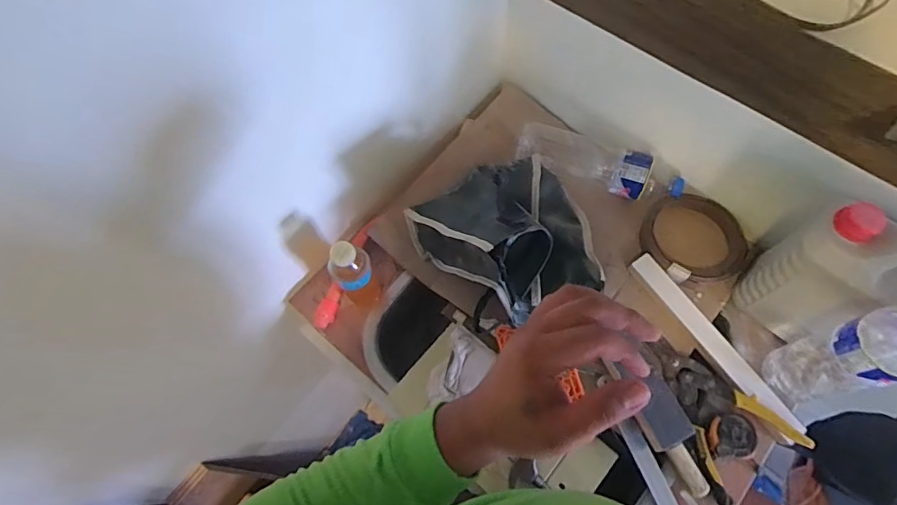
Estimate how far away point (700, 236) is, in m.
0.764
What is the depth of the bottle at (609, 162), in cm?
81.6
